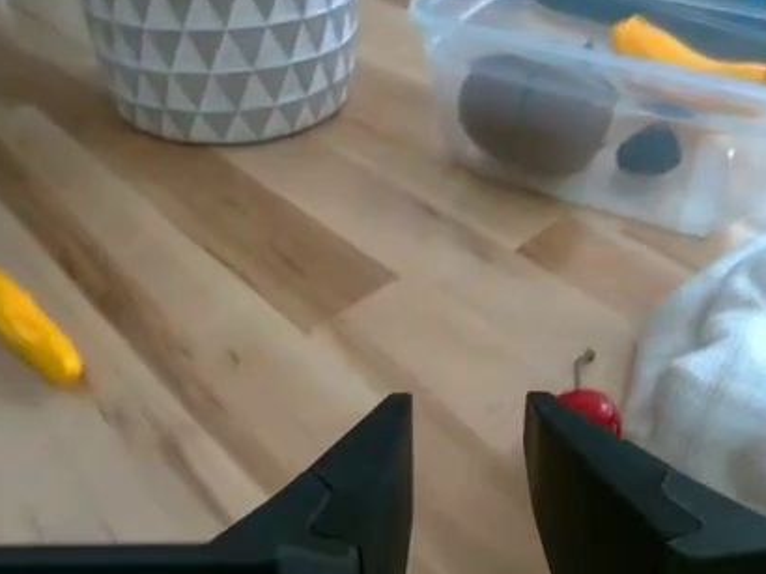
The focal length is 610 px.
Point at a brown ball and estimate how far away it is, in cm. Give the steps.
Position in the image: (537, 113)
Edges: (457, 96), (603, 137)
Span in the image = √((603 − 457)² + (137 − 96)²) = 152 px
Real span ≈ 6.2 cm
Depth = focal length × real span / span in the image = 610 × 6.2 / 152 = 24.9 cm
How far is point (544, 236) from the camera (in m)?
0.246
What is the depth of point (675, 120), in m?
0.211
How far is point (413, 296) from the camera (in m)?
0.216
